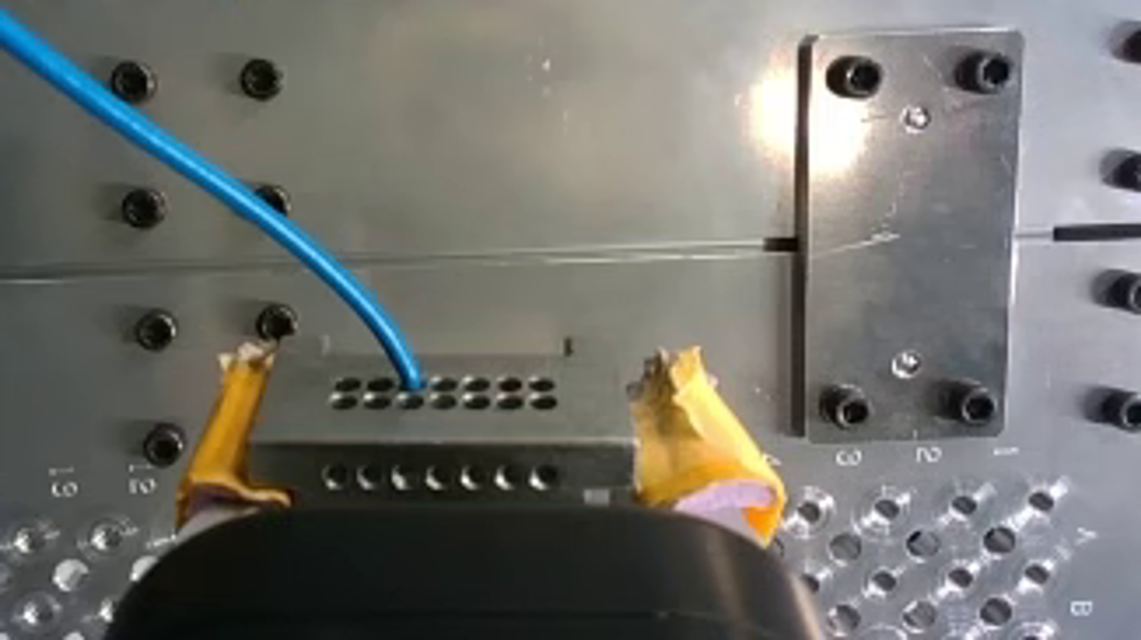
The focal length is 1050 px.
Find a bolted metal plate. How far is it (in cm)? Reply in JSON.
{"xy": [908, 173], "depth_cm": 25.2}
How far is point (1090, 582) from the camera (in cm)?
27.6
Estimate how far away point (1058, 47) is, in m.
0.252
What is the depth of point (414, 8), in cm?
24.9
